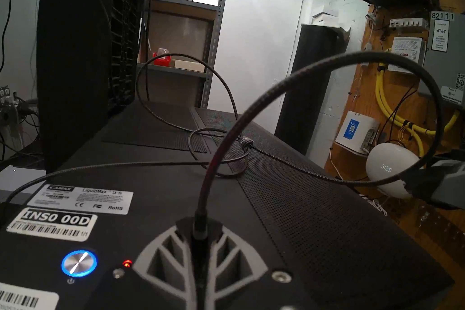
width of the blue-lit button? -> 0.7 inches
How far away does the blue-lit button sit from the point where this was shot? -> 4.2 inches
